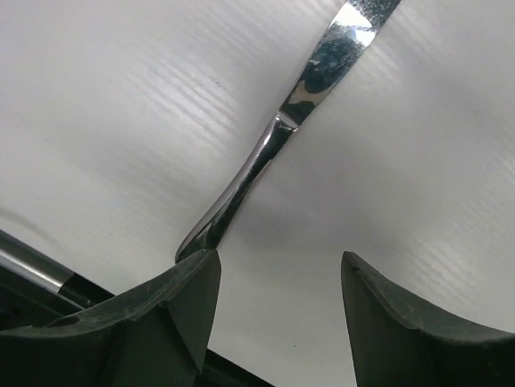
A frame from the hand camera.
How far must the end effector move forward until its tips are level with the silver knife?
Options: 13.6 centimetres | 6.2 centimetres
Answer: 6.2 centimetres
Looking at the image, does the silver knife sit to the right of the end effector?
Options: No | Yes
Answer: Yes
